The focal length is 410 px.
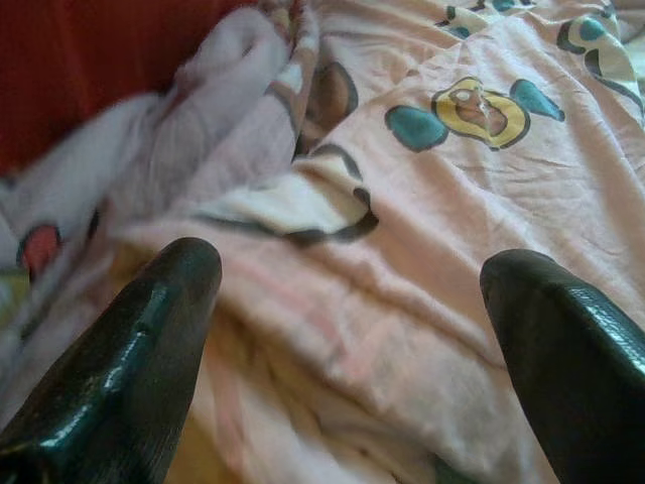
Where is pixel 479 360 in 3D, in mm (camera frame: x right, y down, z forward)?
(78, 59, 201)

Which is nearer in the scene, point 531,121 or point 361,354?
point 361,354

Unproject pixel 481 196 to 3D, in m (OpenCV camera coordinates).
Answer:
(0.105, -0.030, 0.266)

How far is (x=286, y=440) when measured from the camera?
0.169 metres

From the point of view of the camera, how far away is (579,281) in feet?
0.248

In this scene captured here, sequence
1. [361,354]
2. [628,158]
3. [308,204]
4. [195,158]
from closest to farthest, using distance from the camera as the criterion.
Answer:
[361,354]
[308,204]
[195,158]
[628,158]

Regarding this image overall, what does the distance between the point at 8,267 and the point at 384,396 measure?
0.731ft

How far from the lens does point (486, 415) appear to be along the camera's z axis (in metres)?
0.194

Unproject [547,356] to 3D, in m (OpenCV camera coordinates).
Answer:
(0.042, 0.021, 0.075)

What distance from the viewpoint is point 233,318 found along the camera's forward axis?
0.179 m

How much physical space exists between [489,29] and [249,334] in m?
0.412

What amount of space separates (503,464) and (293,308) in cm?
12.7

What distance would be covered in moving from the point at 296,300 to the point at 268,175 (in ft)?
0.336

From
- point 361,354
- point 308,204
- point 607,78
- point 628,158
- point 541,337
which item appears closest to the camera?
point 541,337

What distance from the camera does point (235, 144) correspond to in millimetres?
269

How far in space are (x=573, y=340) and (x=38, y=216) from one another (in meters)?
0.290

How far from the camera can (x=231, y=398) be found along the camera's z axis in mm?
170

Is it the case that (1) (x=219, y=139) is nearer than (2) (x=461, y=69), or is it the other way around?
(1) (x=219, y=139)

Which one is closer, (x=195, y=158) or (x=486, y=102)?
(x=195, y=158)

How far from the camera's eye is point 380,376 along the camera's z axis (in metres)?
0.185

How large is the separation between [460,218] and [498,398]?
10.7 centimetres

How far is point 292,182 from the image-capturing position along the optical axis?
0.797 feet

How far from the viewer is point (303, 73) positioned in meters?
0.366
